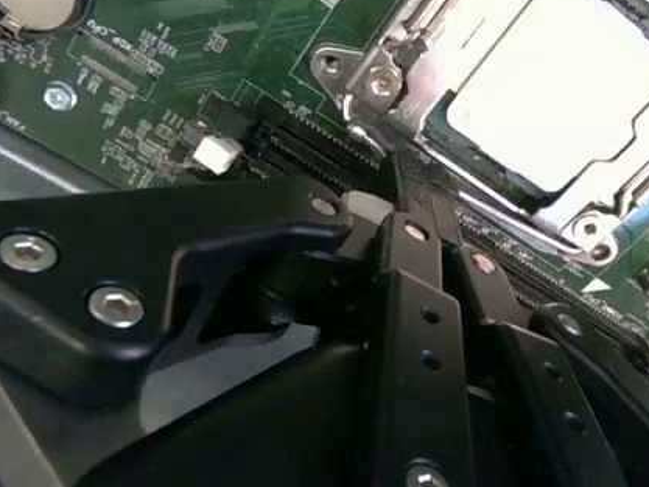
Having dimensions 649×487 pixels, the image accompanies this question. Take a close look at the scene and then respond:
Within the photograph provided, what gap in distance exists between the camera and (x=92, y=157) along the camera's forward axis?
0.17 meters

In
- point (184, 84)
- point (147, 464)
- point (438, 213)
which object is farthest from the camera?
point (184, 84)

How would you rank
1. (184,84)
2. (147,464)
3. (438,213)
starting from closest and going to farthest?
1. (147,464)
2. (438,213)
3. (184,84)

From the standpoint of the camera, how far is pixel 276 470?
0.07 meters

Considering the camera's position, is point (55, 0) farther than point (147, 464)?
Yes

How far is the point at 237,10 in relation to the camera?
14.6 cm

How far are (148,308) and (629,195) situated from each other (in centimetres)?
13.4

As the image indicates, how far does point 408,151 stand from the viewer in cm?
15.7

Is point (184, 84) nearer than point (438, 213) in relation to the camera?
No

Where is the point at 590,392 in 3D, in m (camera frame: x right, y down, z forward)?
(0.045, 0.025, 0.103)

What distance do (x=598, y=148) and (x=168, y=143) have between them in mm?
111

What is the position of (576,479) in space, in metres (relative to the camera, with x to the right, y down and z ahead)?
(0.030, 0.028, 0.071)

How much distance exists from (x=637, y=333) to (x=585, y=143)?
7.4cm

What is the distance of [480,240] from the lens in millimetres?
173

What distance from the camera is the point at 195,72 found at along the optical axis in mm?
155

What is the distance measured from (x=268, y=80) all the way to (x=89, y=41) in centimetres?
4.4

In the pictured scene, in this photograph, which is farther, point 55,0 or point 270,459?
point 55,0

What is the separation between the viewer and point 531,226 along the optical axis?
16.8cm

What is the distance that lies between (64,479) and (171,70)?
11.4 centimetres

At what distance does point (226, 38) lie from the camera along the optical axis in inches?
5.89

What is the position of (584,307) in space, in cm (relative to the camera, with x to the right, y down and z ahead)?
(7.9, 1.9, 18.4)

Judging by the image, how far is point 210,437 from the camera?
6.6 centimetres
